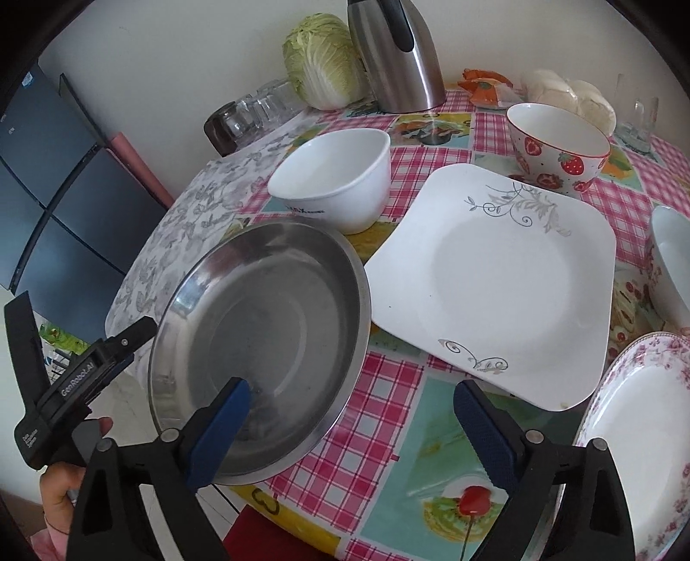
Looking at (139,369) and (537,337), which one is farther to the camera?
(139,369)

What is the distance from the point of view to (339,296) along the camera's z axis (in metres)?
0.203

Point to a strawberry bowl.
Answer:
(556, 146)

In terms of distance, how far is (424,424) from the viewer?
145 mm

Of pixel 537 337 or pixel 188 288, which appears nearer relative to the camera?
pixel 537 337

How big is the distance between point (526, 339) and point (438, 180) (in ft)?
0.475

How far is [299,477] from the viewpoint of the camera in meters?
0.149

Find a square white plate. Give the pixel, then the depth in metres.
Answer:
(495, 276), 0.168 metres

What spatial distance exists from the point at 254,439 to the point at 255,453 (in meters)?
0.013

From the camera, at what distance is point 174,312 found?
0.243 meters

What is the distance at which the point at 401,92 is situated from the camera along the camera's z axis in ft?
1.021

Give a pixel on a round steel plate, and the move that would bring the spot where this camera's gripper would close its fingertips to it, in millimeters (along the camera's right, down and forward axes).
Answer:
[268, 311], offset (-74, -30, 100)

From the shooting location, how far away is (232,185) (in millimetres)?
399

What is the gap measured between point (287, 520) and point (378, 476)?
7.8 centimetres

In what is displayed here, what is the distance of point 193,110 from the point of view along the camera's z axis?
632 millimetres

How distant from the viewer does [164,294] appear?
1.049ft

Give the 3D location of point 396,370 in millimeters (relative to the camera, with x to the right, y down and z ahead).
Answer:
(31, 44, 169)

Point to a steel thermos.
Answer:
(397, 56)

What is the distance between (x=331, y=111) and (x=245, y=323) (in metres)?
0.464

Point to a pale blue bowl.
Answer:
(672,258)

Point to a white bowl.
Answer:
(337, 181)

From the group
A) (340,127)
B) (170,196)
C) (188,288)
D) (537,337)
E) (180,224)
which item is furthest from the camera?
(170,196)

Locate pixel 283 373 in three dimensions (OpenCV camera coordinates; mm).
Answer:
(-50, 53, 195)
